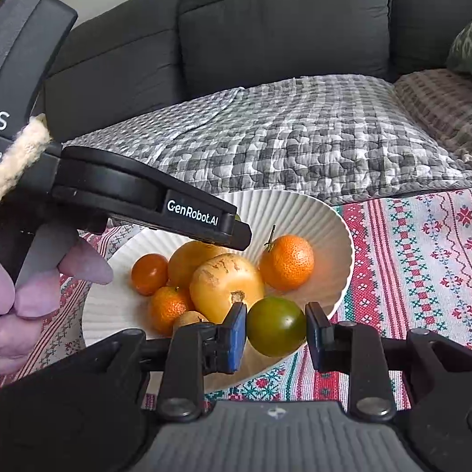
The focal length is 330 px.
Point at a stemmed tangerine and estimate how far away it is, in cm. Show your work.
Position in the image: (288, 262)
Endpoints: (266, 285), (308, 242)
Size in the image = sqrt((308 - 266)^2 + (285 - 242)^2) = 60 px
Physical size ≈ 4.1 cm
Distance from the camera = focal length * physical size / size in the image = 330 * 4.1 / 60 = 22.5 cm
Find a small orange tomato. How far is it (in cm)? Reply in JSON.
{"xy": [149, 273], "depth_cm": 25.0}
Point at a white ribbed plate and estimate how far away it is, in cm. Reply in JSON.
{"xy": [322, 219], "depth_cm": 26.0}
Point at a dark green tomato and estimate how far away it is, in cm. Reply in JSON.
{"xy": [276, 317], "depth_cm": 13.5}
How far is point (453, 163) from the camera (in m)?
0.29
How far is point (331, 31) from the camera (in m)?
0.67
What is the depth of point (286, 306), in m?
0.14
